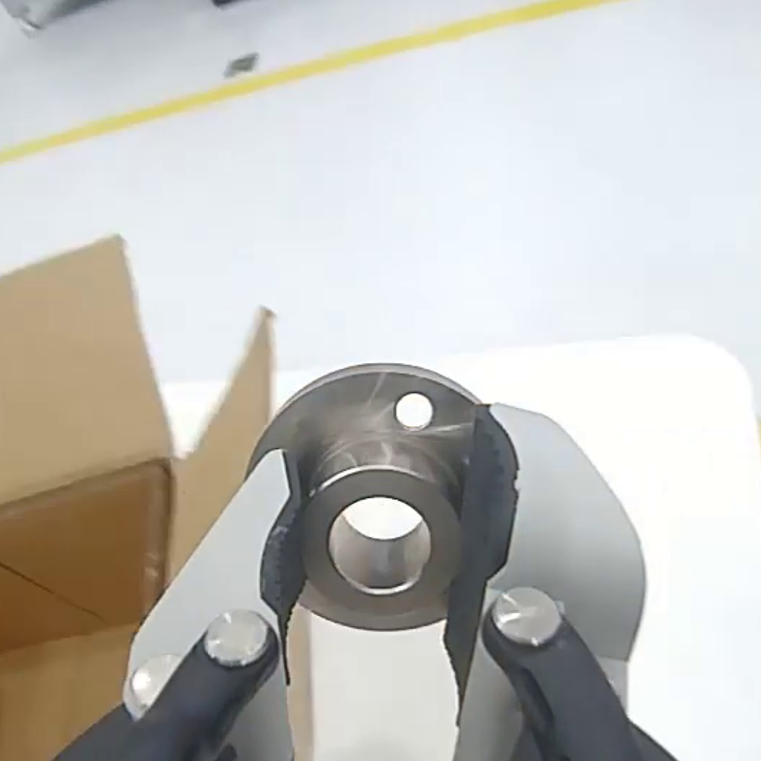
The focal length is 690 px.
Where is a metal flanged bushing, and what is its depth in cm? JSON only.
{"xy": [379, 438], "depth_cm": 12.7}
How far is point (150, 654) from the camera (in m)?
0.089
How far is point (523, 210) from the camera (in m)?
1.558
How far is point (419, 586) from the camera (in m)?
0.130
